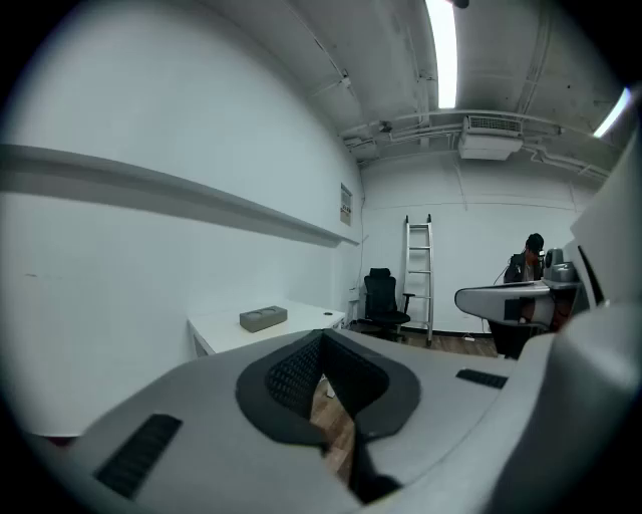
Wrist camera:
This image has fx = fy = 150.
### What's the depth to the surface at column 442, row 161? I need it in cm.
205.1 cm

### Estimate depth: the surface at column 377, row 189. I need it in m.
2.716 m

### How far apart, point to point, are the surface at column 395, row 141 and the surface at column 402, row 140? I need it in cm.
12.1 cm

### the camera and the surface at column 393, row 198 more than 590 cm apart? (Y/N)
N

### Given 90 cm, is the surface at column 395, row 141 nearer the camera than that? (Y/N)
N

